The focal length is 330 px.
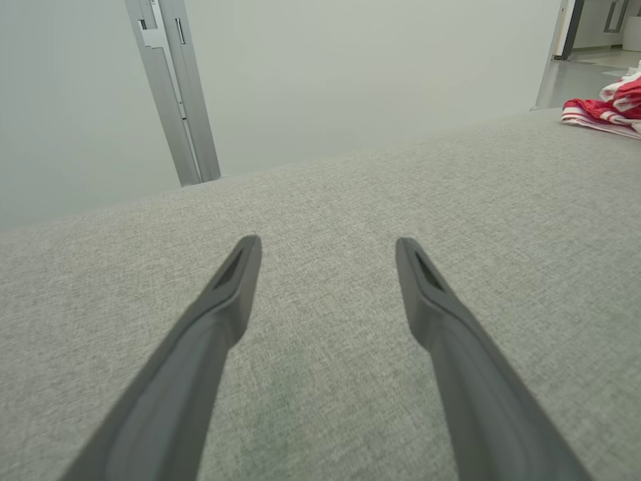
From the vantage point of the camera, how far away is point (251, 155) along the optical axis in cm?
63.2

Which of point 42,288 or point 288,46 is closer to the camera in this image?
point 42,288

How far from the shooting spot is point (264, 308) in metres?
0.149

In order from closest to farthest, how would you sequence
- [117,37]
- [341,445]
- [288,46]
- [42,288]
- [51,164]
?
[341,445], [42,288], [117,37], [51,164], [288,46]

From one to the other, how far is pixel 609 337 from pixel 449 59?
774 mm

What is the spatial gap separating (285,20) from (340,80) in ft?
0.500

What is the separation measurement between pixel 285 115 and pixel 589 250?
55.7cm

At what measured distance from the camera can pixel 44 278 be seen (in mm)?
179

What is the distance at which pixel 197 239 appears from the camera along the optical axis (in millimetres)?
202

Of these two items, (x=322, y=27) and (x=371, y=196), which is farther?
(x=322, y=27)

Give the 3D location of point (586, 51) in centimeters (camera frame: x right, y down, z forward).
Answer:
(296.2, -210.6, 344.5)

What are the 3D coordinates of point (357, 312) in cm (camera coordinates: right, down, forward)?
(1.6, 3.2, 14.5)

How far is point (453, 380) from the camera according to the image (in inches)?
2.82

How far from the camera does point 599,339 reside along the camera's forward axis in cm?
12.9

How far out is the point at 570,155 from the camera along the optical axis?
11.35 inches

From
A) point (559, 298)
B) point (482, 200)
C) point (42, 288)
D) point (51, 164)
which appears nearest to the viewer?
point (559, 298)

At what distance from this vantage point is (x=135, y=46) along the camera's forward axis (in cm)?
46.5

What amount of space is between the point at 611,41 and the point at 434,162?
5117 millimetres

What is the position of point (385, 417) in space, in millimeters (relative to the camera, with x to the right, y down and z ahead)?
(21, 58, 109)

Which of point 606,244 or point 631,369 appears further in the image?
point 606,244

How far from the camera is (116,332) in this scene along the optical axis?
0.143m

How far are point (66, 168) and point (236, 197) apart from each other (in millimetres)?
423

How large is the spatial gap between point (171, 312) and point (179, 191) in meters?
0.172
